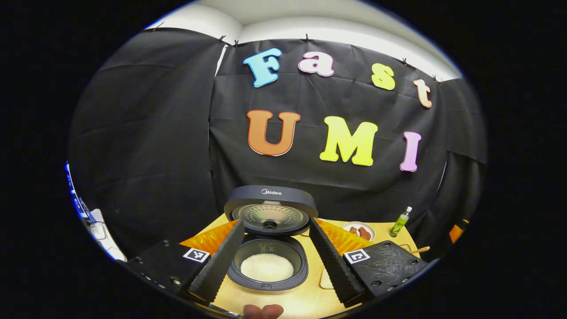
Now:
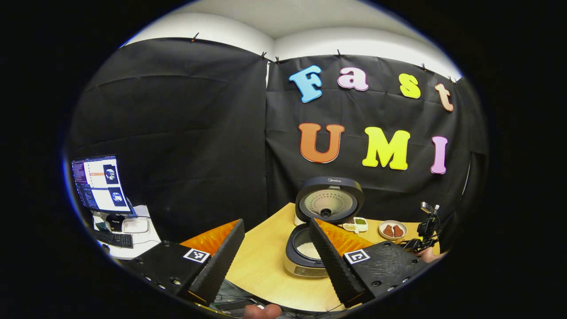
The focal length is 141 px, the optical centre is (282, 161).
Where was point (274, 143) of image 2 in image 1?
[218, 133]
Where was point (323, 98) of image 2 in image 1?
[278, 82]
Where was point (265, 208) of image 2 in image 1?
[214, 206]
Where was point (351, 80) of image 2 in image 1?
[314, 65]
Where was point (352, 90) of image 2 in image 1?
[314, 75]
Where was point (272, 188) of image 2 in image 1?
[219, 183]
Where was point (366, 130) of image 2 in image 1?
[326, 120]
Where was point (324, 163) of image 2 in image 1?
[275, 156]
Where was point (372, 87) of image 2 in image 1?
[339, 73]
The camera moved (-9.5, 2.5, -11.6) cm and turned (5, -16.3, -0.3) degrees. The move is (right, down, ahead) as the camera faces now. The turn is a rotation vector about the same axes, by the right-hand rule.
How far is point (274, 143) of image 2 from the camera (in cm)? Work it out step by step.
Same point in image 1: (218, 133)
Lens distortion: too large to triangulate
Depth ≈ 103.5 cm
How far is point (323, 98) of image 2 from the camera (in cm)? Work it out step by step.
Same point in image 1: (278, 82)
Lens distortion: too large to triangulate
Depth ≈ 87.3 cm
